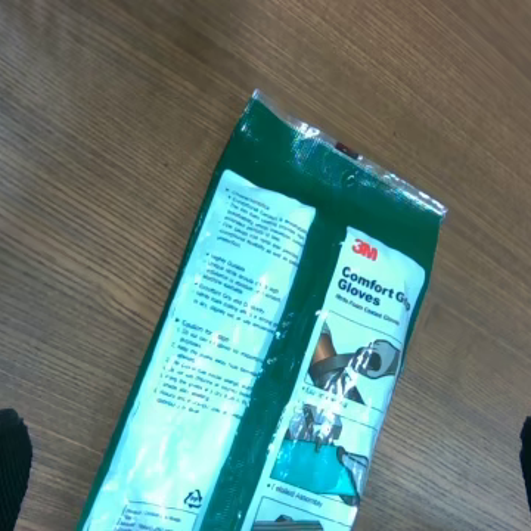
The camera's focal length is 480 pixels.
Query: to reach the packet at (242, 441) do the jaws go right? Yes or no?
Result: no
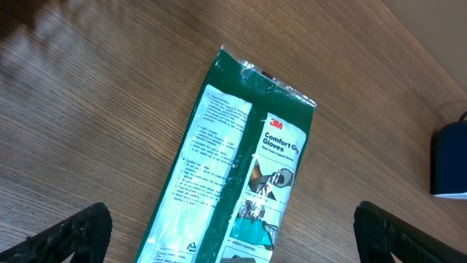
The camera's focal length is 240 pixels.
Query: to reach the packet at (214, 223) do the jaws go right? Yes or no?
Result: no
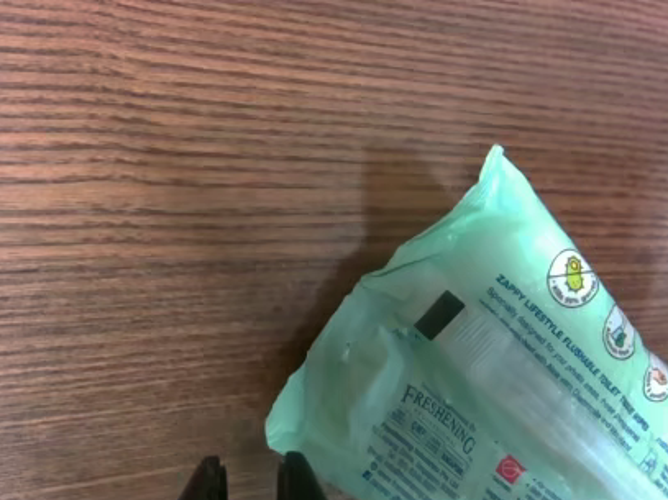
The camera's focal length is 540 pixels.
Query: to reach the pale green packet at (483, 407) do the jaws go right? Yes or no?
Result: yes
